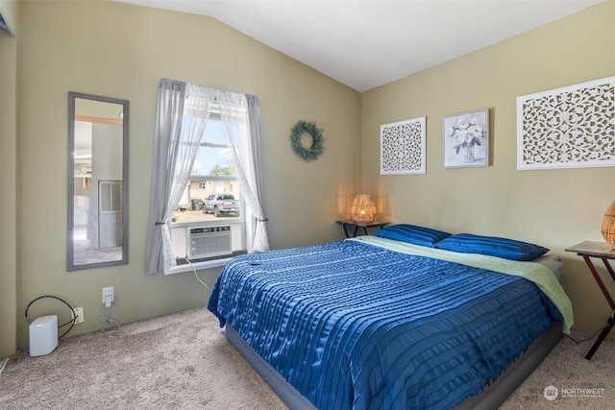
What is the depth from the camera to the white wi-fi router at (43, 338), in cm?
219.5
